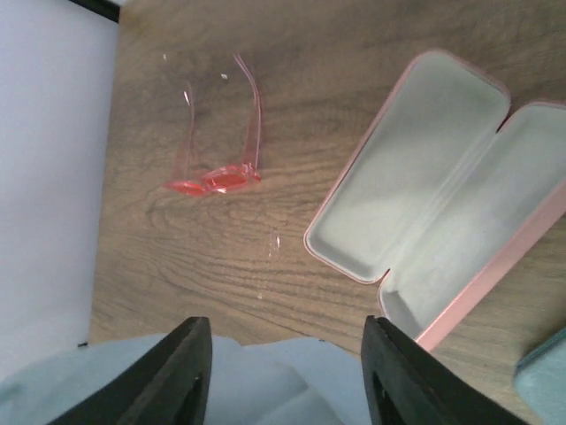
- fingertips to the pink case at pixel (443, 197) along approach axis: 15.8 centimetres.
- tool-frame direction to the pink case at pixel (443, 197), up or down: Down.
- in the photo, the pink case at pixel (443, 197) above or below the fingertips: Above.
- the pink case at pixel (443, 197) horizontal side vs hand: Right.
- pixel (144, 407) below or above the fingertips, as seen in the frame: Below.
